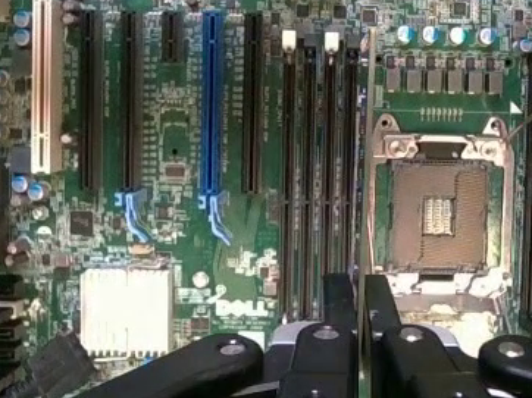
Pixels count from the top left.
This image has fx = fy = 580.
1. Measure the width of the empty processor socket from the image.
Around 4.8 centimeters
